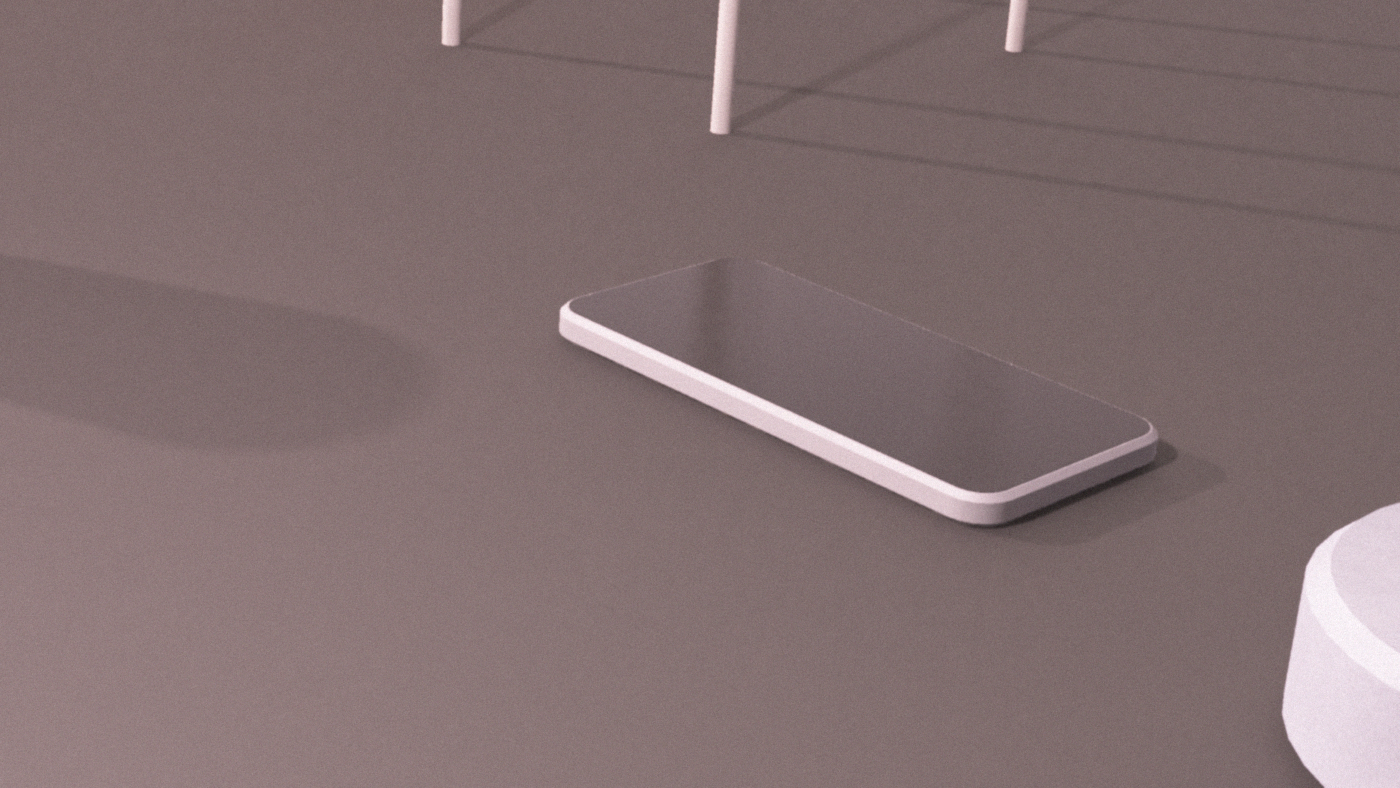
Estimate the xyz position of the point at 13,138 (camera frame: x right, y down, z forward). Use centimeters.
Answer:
(-20.4, -7.6, 76.9)

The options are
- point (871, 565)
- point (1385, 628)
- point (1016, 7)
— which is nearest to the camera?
point (1385, 628)

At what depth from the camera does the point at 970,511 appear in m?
0.565

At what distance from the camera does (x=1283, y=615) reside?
53.8 cm

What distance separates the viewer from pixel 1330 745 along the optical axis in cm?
46.5

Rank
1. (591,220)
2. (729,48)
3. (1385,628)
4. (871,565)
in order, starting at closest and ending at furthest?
(1385,628)
(871,565)
(591,220)
(729,48)

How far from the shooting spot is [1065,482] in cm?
57.9

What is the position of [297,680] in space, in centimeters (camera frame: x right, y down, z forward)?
(-7.6, 5.4, 48.6)

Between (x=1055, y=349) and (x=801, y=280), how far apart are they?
0.225 feet

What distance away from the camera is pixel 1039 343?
2.204 feet

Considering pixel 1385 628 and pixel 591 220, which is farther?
pixel 591 220

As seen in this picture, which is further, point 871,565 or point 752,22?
point 752,22

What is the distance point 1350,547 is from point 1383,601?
2.2cm

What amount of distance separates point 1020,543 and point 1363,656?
4.61 inches

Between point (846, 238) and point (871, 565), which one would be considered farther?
point (846, 238)

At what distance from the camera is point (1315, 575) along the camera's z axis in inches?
19.00

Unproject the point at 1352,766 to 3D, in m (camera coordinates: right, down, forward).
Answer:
(0.116, 0.066, 0.460)

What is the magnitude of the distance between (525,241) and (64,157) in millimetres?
145

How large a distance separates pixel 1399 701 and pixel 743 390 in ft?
0.667

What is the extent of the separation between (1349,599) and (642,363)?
0.213 metres

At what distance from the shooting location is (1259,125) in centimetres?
87.0

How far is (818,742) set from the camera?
0.478m

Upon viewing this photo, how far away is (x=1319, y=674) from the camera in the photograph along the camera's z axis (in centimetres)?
46.8
